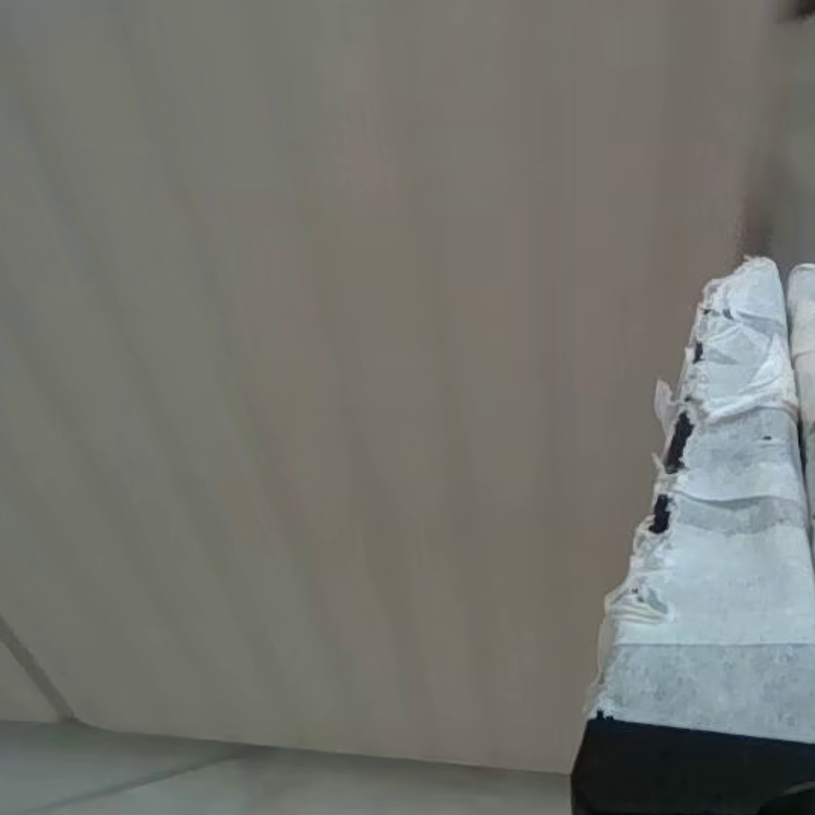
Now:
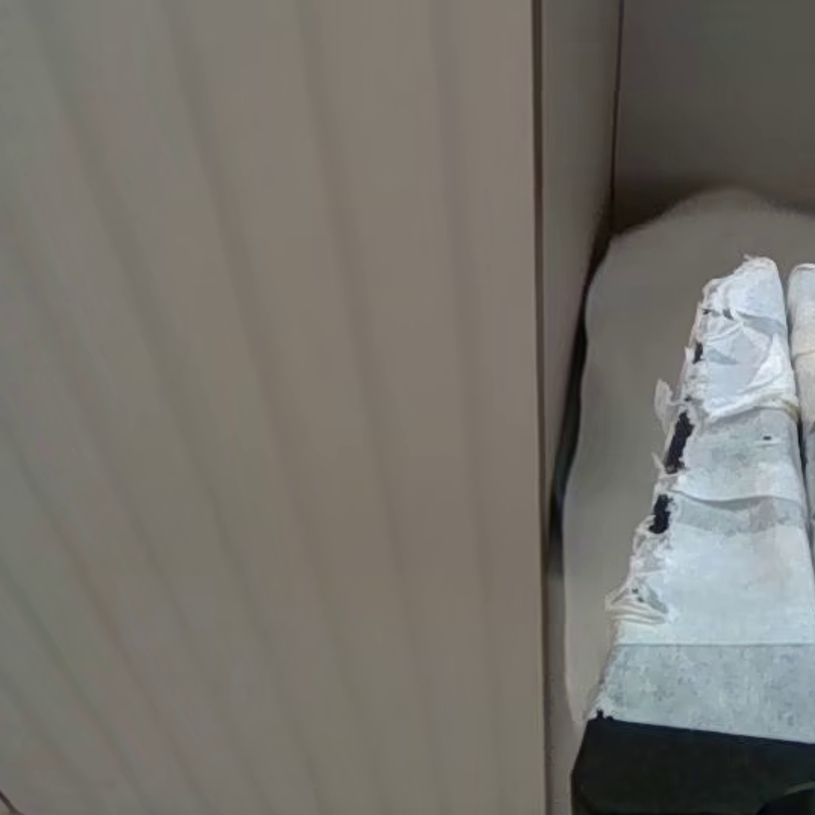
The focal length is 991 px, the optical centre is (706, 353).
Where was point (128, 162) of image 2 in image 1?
out of view
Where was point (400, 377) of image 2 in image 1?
[599, 90]
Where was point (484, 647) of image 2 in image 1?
[645, 497]
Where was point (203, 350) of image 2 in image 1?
[339, 51]
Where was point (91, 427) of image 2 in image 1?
[183, 179]
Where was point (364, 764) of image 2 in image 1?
[478, 652]
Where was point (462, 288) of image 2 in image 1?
out of view
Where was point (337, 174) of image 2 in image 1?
out of view
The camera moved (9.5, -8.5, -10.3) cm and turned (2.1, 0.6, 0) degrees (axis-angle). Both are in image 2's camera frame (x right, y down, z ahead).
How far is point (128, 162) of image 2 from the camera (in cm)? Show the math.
In image 1: out of view, so can't triangulate
Depth ≈ 36.2 cm
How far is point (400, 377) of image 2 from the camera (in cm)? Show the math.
In image 1: (599, 90)
Lens distortion: small
Without the rotation = (599, 90) rotated by (-2.1, -0.6, 0) degrees = (589, 128)
Shift in y = 128 - 377 = -249 px
Pixels from centre = 128 - 353 = -225 px
Depth = (focal length · move down - pixels from centre · move ahead) / shift = (991 · (-8.5) - (-225) · (-10.3)) / (-249) = (-8423.5 - 2317.5) / (-249) = -10741 / (-249) = 43.1 cm
